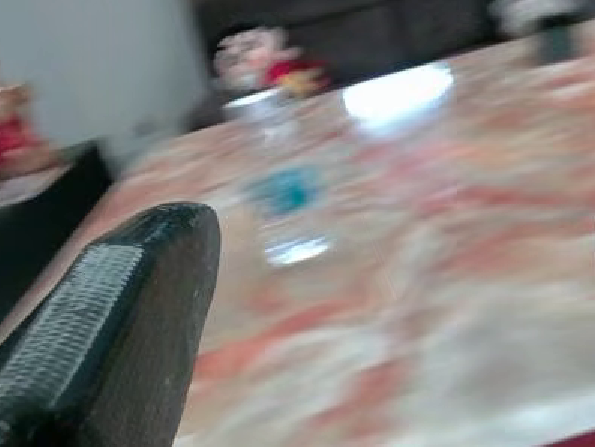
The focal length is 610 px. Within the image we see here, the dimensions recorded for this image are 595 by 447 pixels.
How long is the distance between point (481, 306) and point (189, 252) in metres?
0.33

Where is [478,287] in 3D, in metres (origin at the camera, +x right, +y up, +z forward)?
(0.122, -0.043, 0.402)

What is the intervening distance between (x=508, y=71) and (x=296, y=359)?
660 mm

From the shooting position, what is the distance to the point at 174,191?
0.81 metres

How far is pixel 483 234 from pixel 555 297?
0.341 ft

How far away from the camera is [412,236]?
49.5 cm

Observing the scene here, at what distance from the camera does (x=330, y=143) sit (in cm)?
82.2

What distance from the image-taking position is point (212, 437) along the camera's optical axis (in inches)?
13.97

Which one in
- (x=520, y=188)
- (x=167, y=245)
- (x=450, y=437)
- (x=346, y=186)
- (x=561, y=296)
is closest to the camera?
(x=167, y=245)

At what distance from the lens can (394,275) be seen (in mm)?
450

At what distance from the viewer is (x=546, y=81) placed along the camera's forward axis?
0.80m

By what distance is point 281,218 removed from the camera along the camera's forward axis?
0.61m

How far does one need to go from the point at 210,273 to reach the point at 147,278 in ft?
0.10

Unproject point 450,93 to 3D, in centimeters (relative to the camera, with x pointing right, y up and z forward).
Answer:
(22.3, 18.9, 86.3)

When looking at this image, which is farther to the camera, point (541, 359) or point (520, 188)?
point (520, 188)

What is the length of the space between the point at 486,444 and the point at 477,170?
1.109 feet

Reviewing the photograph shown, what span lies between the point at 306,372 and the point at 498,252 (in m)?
0.17

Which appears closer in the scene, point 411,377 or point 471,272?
point 411,377

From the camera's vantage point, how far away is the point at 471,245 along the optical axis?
0.45m

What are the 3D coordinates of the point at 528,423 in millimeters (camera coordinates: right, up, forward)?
(111, -96, 288)

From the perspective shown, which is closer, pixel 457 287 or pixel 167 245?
pixel 167 245

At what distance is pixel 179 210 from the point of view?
0.09 m

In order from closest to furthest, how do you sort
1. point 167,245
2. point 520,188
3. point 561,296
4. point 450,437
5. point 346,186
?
1. point 167,245
2. point 450,437
3. point 561,296
4. point 520,188
5. point 346,186
